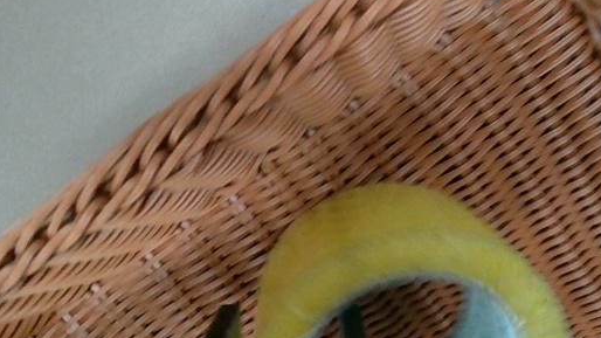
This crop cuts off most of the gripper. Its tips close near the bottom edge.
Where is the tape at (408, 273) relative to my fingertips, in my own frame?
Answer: Right by 3.9 cm, up by 2.9 cm, back by 2.3 cm.
